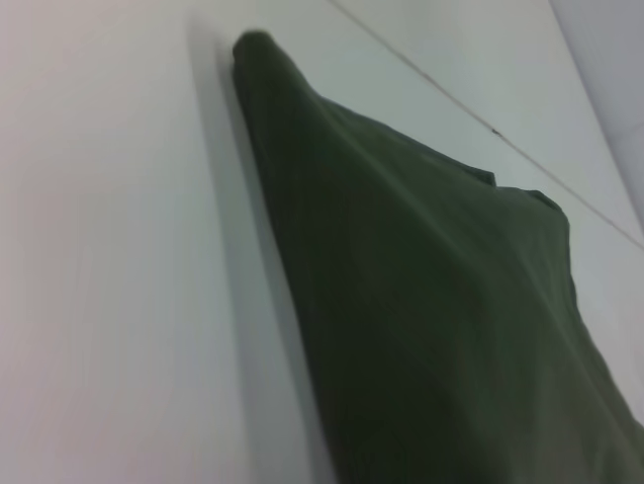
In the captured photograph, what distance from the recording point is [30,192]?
6.95 inches

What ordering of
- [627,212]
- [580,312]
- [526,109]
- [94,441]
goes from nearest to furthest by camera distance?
[94,441], [580,312], [526,109], [627,212]

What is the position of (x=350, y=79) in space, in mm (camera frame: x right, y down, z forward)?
(16, -95, 360)

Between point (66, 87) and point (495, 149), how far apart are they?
38.5 cm

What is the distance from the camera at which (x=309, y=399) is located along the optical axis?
0.744 ft

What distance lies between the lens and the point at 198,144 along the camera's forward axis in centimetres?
23.6

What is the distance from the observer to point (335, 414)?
0.755ft

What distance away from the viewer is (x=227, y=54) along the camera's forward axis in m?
0.276

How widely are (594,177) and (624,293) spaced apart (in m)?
0.181

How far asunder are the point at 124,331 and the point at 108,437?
31mm

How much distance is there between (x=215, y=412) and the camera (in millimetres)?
193

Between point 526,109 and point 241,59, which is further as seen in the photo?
point 526,109

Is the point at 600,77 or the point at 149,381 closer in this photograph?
the point at 149,381

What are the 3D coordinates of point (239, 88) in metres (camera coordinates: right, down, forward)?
(-0.036, -0.067, 0.269)

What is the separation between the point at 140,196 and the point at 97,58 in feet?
0.175

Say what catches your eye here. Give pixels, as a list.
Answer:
- shirt (444, 322)

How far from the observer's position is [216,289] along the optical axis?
214 mm

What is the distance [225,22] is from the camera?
11.22 inches
